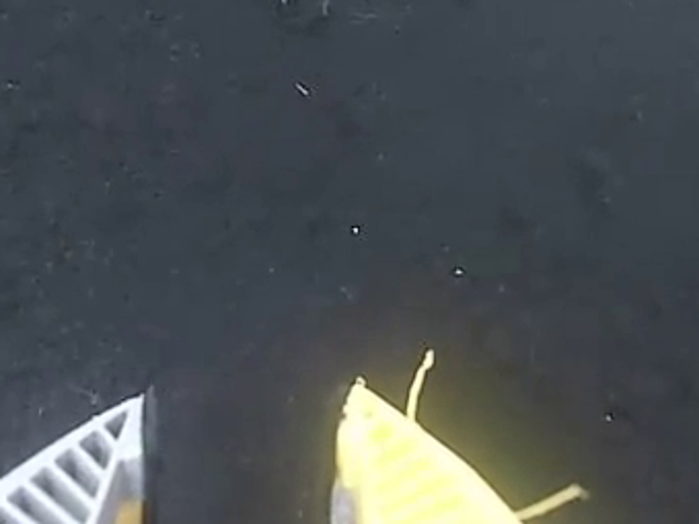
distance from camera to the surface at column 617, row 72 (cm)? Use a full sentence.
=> The camera sees the surface at column 617, row 72 at a depth of 28 centimetres.
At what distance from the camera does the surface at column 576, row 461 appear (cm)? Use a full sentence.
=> The surface at column 576, row 461 has a depth from the camera of 21 centimetres.
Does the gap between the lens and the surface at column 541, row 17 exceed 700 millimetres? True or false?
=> false
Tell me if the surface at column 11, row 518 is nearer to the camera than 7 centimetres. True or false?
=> false
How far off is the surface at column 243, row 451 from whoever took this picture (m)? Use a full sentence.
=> The z-distance from the camera to the surface at column 243, row 451 is 0.19 metres.
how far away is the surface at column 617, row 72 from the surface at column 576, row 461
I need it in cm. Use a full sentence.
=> The distance of the surface at column 576, row 461 from the surface at column 617, row 72 is about 12 centimetres.
